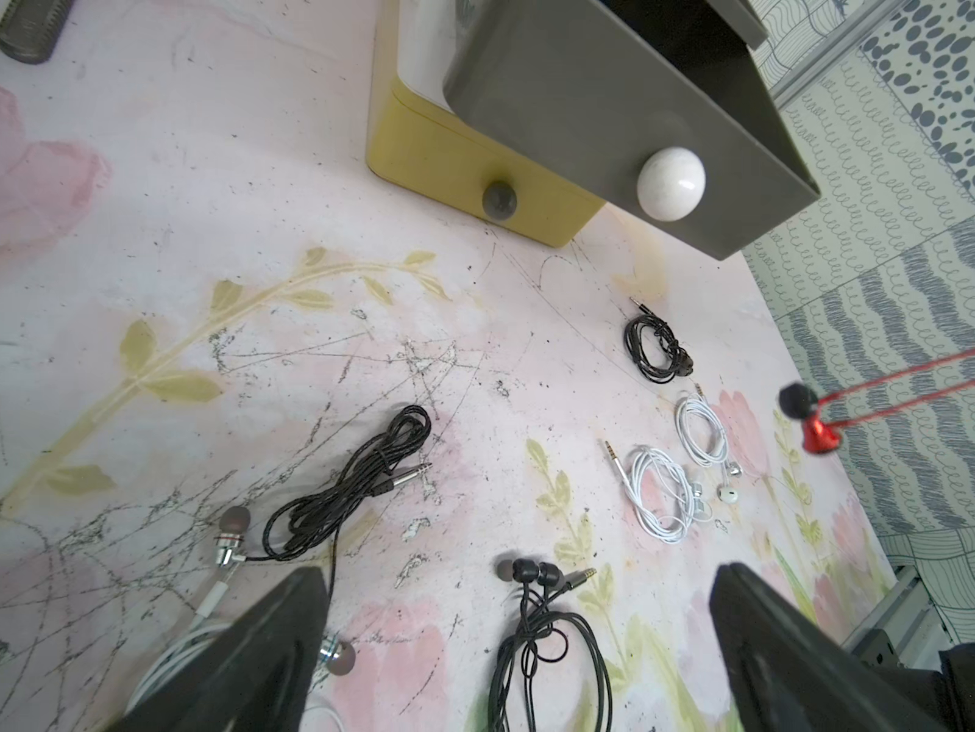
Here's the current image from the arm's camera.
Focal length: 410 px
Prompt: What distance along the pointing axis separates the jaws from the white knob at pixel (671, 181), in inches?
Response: Approximately 5.0 inches

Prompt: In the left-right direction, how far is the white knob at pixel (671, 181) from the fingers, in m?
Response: Right by 0.065 metres

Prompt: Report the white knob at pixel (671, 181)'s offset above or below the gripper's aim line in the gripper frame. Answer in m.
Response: Up by 0.071 metres

